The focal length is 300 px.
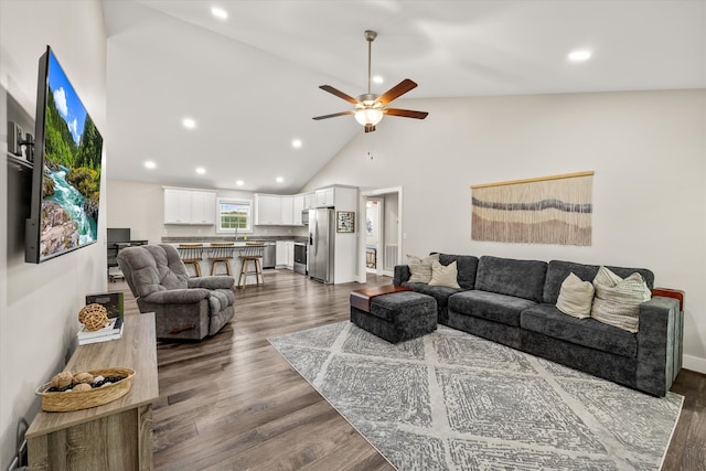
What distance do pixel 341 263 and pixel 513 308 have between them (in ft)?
13.8

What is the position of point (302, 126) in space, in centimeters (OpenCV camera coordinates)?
(-108, -234, 641)

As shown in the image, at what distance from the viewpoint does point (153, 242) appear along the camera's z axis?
7602mm

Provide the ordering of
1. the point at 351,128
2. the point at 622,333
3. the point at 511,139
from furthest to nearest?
the point at 351,128 → the point at 511,139 → the point at 622,333

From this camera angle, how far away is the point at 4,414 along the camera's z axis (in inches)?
41.2

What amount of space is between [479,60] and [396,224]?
196 inches

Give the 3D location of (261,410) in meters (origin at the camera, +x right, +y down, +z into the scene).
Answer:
(-0.66, 1.28, 2.18)

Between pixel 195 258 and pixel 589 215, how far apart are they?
21.4ft

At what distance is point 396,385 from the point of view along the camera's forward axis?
252cm

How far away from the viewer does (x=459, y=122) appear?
484 cm

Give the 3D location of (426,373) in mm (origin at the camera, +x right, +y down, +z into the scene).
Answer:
(669, 1258, 2727)

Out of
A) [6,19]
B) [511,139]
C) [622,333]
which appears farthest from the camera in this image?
[511,139]

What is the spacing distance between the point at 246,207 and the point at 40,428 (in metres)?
8.29

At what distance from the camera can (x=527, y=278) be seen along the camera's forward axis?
12.0 feet

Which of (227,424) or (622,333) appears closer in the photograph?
(227,424)

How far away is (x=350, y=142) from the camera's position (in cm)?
734

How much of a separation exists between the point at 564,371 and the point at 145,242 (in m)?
8.54

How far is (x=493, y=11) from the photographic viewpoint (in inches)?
87.6

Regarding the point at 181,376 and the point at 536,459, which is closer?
the point at 536,459

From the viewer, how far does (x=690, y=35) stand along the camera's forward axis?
2092 mm

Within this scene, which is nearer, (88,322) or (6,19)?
(6,19)

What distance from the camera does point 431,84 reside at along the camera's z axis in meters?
4.14

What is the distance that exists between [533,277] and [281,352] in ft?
10.1
